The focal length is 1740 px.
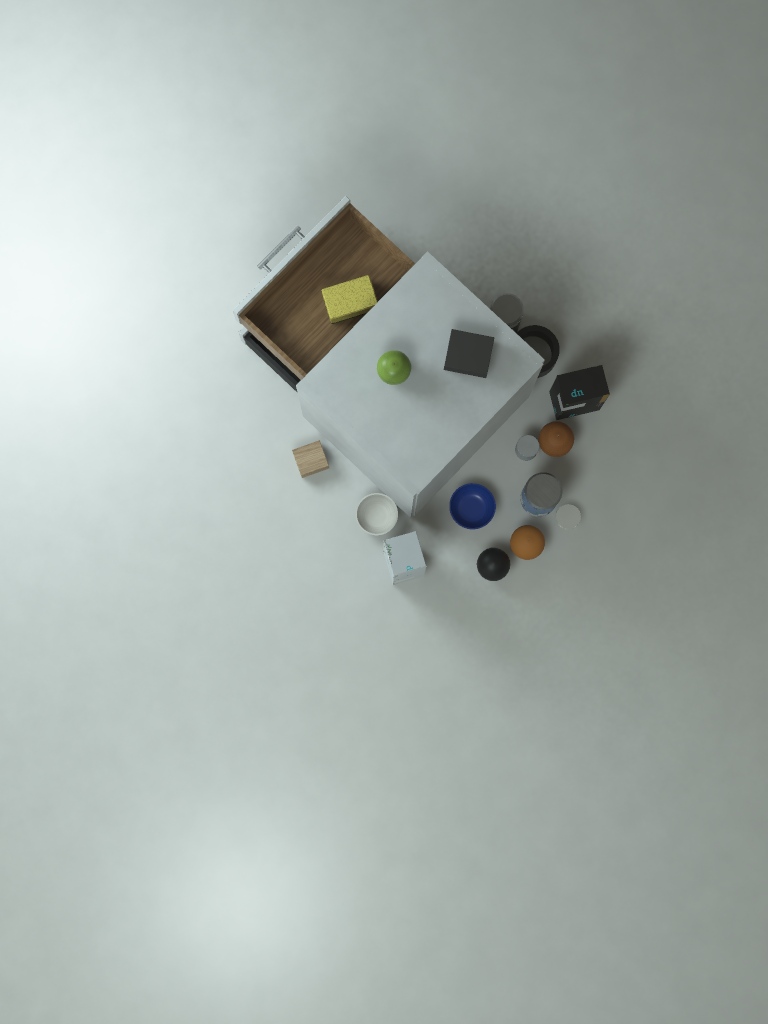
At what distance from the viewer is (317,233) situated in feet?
10.786

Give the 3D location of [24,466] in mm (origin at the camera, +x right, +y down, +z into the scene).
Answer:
(-725, -92, 3515)

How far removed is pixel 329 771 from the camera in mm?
3436

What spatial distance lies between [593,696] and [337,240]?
3.370 feet

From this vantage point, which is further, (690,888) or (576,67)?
(576,67)

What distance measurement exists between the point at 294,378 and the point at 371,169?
0.471 m

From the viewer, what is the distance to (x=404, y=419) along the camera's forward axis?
3219 mm

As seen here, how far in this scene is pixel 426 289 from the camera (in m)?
3.253

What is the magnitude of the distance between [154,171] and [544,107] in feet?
2.686

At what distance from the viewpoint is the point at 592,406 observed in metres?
3.467

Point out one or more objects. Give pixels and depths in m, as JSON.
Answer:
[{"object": "sponge", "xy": [349, 299], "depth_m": 3.304}]

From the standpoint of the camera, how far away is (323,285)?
3.349 meters

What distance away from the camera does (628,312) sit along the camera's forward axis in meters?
3.562

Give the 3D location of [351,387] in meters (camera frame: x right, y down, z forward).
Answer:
(-0.060, -0.230, 3.227)

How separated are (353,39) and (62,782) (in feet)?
5.363

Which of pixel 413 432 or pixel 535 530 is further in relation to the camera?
pixel 535 530

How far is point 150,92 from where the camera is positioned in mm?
3621
